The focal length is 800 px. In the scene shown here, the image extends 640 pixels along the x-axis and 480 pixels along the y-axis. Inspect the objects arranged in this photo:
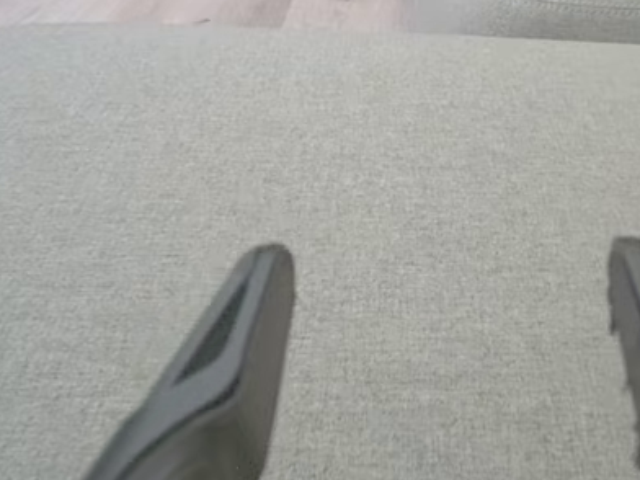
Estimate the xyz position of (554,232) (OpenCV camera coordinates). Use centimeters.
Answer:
(9.0, -0.3, 29.8)

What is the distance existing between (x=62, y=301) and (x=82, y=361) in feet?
0.101

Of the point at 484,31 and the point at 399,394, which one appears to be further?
the point at 484,31

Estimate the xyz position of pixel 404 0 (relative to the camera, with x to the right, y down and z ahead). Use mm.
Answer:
(175, -503, 1639)

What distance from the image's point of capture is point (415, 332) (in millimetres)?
261

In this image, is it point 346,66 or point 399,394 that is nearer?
point 399,394

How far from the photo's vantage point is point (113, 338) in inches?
10.52

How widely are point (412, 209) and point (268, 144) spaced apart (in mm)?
82

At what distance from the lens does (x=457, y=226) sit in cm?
30.4

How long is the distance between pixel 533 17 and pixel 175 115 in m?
0.409

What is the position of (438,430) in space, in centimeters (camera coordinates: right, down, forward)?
(3.5, 5.5, 23.2)

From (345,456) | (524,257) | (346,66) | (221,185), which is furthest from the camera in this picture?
(346,66)

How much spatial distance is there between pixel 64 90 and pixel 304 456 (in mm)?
267

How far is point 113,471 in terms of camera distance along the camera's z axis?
0.247 ft

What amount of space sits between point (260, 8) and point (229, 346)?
1565mm

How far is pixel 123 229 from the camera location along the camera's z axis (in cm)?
31.2

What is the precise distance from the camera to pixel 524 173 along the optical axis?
331mm

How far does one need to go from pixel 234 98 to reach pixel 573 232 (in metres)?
0.187

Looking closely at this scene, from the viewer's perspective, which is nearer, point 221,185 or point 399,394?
point 399,394

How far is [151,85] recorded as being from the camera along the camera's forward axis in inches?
16.57

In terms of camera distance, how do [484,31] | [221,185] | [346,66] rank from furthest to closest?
[484,31], [346,66], [221,185]

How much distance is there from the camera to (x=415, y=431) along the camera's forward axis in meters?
0.233

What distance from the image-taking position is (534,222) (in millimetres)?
302
